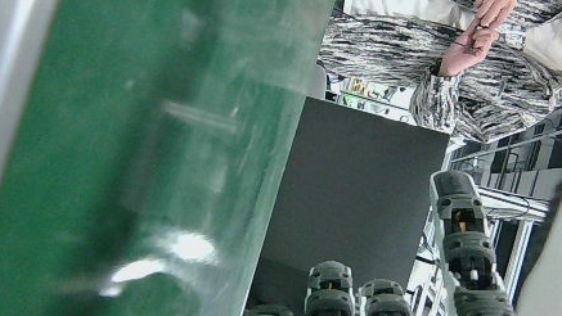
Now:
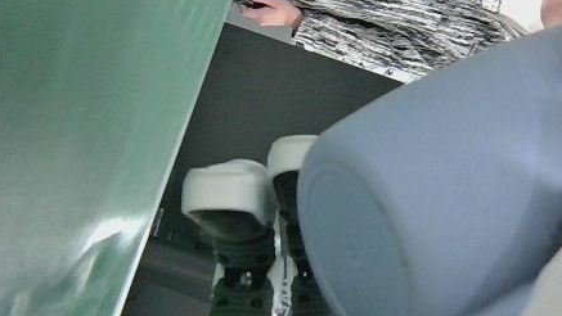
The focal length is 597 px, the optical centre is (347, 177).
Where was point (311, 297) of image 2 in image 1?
out of view
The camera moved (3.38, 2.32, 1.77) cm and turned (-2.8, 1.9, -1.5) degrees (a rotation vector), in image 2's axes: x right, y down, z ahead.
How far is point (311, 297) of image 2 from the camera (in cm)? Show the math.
Same point in image 1: out of view, so can't triangulate
Depth by eye ~ 16.2 cm
